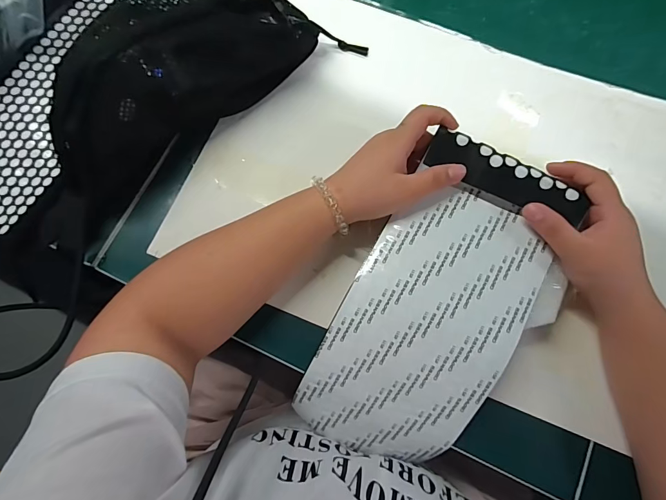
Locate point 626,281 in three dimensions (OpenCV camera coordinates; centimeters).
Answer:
(22.5, 2.4, 27.8)

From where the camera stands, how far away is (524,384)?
1.051 ft

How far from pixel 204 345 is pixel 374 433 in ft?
0.551

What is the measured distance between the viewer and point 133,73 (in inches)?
12.48

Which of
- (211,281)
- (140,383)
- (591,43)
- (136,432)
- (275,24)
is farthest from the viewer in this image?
(591,43)

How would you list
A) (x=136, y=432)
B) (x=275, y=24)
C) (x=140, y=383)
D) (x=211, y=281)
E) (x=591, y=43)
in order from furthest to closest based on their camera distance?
1. (x=591, y=43)
2. (x=275, y=24)
3. (x=211, y=281)
4. (x=140, y=383)
5. (x=136, y=432)

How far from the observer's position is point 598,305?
0.964 feet

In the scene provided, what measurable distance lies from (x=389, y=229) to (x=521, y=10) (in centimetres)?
32.2

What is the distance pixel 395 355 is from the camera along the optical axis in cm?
29.8

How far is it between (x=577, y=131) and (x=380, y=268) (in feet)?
0.854

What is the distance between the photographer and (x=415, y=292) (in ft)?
0.978

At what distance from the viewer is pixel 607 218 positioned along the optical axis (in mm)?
280

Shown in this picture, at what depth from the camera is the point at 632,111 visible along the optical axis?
14.73 inches

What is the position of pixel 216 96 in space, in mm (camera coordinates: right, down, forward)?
(-118, -155, 367)

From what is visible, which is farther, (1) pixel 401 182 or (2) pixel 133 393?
(1) pixel 401 182

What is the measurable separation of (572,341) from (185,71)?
43.4 centimetres

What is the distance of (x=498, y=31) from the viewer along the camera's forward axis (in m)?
0.407

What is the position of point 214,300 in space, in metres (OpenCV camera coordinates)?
(-0.095, 0.041, 0.291)

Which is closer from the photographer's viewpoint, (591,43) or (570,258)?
(570,258)

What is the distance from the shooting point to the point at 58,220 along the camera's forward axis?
1.136 ft

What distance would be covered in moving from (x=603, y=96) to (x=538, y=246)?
20.8 centimetres

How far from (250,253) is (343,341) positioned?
10.7cm

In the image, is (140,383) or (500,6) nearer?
(140,383)
